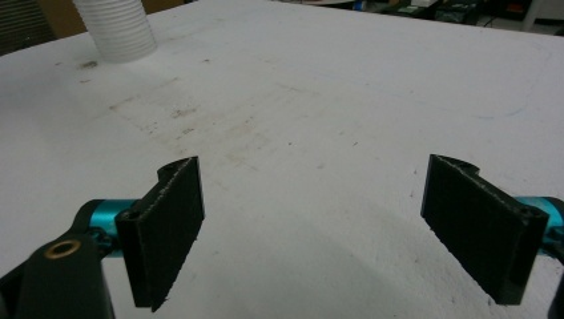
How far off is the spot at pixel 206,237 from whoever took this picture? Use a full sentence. The depth at the spot at pixel 206,237 is 0.149 m.
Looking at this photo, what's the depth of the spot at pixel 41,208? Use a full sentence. The distance from the camera to the spot at pixel 41,208 is 0.177 m.
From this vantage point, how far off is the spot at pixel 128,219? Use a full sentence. The spot at pixel 128,219 appears at a camera distance of 0.063 m.
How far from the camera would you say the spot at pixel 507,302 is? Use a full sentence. Relative to the camera, the spot at pixel 507,302 sits at a depth of 0.069 m.
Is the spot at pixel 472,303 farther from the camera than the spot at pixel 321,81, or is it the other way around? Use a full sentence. Of the spot at pixel 472,303 and the spot at pixel 321,81, the camera is farther from the spot at pixel 321,81.
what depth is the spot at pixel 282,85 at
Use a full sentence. The estimated depth of the spot at pixel 282,85 from the camera is 0.271 m.
